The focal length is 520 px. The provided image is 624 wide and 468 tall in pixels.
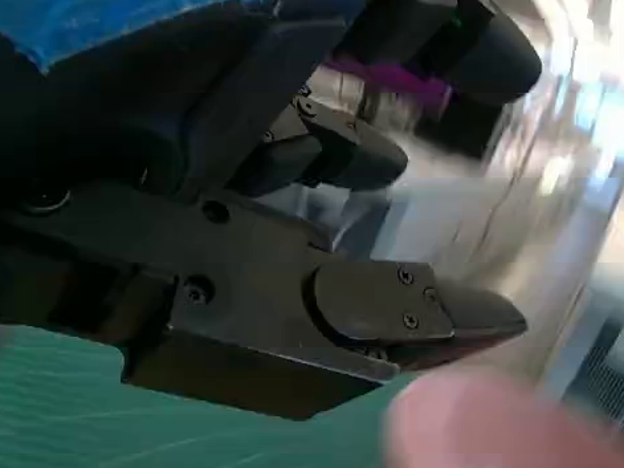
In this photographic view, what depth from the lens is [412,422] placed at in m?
0.33

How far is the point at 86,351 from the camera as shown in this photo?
0.40m

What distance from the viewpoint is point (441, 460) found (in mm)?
344

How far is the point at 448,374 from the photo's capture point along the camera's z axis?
0.36 metres

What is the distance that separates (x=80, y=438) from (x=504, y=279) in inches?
81.08

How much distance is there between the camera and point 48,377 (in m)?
0.36

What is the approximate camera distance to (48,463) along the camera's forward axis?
0.30m

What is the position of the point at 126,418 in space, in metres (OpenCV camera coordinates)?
(-0.123, 0.122, 0.351)

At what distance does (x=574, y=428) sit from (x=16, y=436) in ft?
1.17

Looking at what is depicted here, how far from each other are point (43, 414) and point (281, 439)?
0.16 m

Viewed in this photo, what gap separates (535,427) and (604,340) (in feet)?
2.65

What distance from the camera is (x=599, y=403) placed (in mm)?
1067

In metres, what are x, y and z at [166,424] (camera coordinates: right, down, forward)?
(-0.099, 0.129, 0.357)

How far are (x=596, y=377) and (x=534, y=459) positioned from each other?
844 mm

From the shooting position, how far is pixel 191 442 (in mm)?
350

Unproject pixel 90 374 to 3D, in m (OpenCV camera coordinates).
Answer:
(-0.158, 0.100, 0.377)

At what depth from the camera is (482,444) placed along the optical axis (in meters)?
0.36
